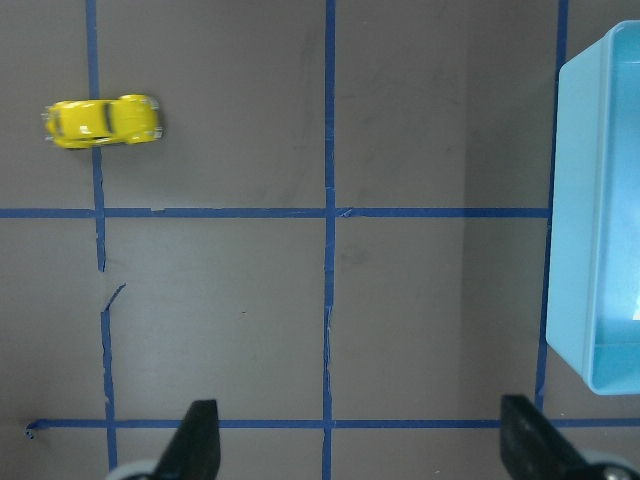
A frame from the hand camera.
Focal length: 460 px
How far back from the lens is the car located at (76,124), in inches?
17.8 in
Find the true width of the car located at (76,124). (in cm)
4.3 cm
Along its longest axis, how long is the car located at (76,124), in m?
0.112 m
